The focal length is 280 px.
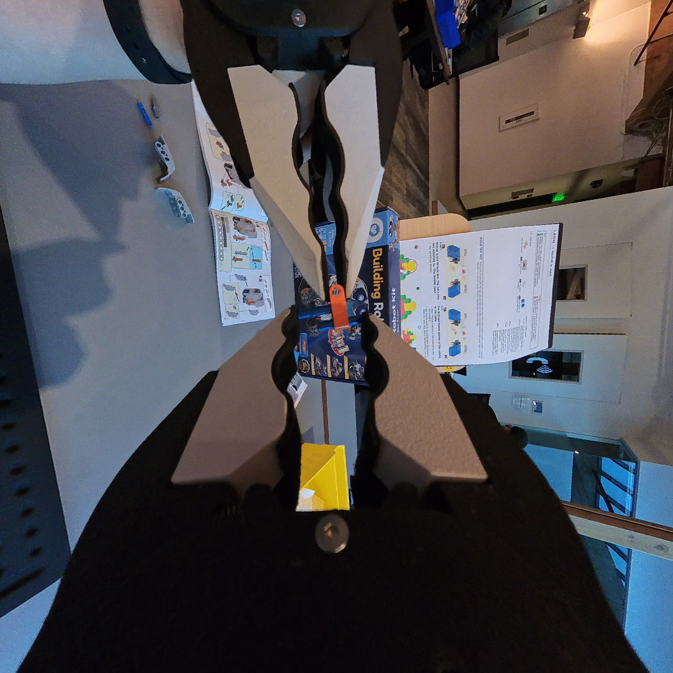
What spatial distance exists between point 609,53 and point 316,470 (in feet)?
27.626

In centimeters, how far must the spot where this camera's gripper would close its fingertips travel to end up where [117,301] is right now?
32.5

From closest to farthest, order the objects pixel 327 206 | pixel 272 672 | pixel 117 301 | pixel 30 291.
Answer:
pixel 272 672, pixel 327 206, pixel 30 291, pixel 117 301

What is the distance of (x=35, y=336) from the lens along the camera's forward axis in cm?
28.2

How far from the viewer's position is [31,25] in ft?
0.562

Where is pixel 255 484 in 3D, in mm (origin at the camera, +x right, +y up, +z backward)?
(-18, -32, -62)

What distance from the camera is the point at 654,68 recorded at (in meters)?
4.739

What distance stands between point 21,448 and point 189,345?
7.75 inches

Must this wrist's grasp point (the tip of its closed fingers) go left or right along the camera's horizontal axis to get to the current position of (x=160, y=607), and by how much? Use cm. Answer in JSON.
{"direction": "left", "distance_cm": 2.5}

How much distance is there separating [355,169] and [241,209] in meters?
0.418

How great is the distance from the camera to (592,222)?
11.733 ft

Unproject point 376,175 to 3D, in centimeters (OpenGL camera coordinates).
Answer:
(1.9, 7.7, -13.5)

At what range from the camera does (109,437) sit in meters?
0.337

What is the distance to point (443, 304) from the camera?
24.07 inches

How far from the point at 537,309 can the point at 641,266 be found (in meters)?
4.300

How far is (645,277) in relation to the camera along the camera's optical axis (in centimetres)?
337.5

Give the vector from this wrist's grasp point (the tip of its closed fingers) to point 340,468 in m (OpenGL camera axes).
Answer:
(0.010, -0.309, -0.482)

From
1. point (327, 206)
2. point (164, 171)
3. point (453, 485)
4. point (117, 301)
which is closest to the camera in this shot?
point (453, 485)

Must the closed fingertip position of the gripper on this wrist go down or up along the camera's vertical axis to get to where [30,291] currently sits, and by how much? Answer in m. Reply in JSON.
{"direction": "up", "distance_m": 0.031}

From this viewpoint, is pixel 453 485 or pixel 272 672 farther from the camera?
pixel 453 485

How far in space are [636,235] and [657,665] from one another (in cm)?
510.5

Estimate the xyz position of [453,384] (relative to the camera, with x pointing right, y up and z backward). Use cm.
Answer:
(3.6, -1.5, -8.8)

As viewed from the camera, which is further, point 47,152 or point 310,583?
point 47,152

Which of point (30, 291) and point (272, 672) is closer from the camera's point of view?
point (272, 672)

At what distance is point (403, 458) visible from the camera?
0.067 m

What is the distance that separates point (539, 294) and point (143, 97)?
0.781 metres

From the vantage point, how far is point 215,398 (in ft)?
0.273
